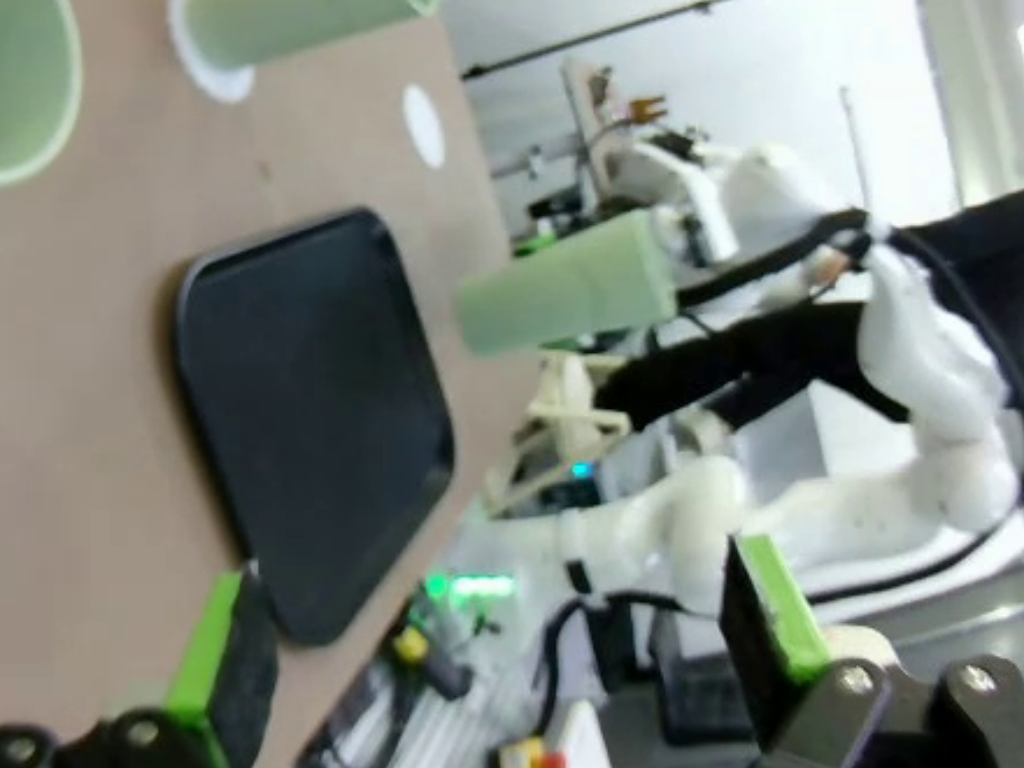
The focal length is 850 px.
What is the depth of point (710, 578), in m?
0.891
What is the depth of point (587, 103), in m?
2.207
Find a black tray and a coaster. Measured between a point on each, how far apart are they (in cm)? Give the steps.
Black tray: pixel (299, 340), depth ≈ 60.7 cm
Coaster: pixel (226, 84), depth ≈ 59.4 cm
Gap in the image plane ≈ 19.2 cm
Depth gap = 60.7 − 59.4 = 1.3 cm
Distance = √(gap in the image plane² + depth gap²) = √(19.2² + 1.3²) = 19.2 cm
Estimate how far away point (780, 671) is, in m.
0.094
